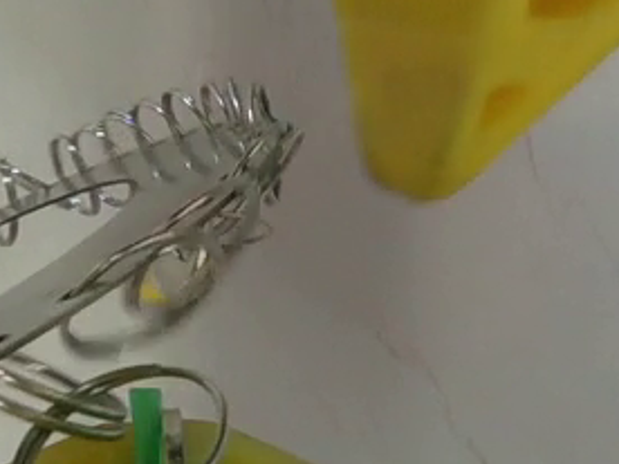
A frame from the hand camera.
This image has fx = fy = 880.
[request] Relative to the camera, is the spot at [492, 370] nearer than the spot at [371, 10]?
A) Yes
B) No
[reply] B
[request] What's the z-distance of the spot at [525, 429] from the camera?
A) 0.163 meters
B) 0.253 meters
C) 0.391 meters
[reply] C
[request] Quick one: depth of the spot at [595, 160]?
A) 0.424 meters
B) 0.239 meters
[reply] A
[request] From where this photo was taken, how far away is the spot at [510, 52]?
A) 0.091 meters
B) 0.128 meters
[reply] A
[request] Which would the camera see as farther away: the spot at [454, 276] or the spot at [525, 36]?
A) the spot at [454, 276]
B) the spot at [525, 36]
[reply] A
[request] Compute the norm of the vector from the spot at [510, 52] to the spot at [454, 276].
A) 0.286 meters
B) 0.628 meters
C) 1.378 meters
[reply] A
